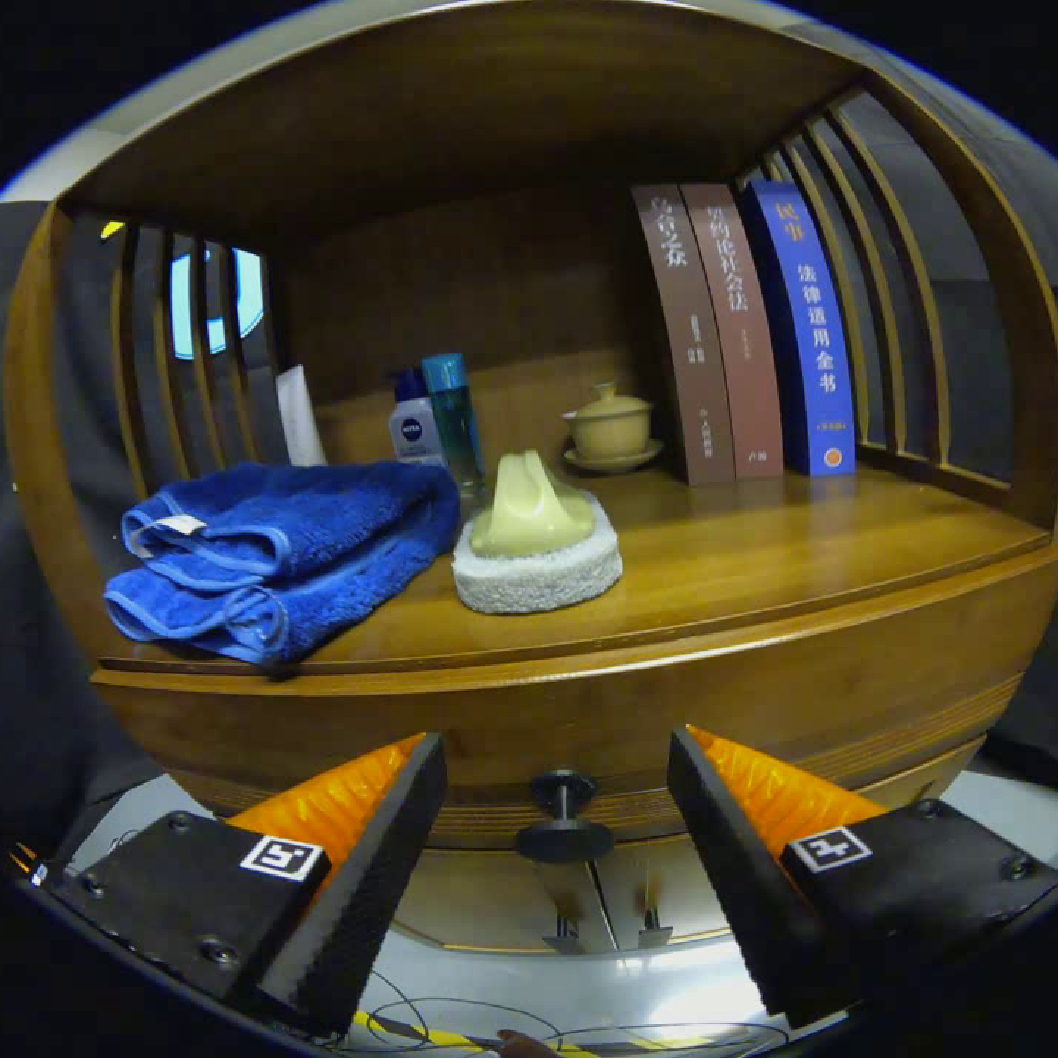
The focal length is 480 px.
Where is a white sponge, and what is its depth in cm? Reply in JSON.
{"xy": [540, 582], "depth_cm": 18.3}
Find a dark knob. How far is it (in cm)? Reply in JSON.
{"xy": [566, 791], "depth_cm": 15.5}
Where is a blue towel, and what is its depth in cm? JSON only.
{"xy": [279, 548], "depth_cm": 17.8}
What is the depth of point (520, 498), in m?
0.20
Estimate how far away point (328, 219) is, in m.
0.34
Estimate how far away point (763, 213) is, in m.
0.23
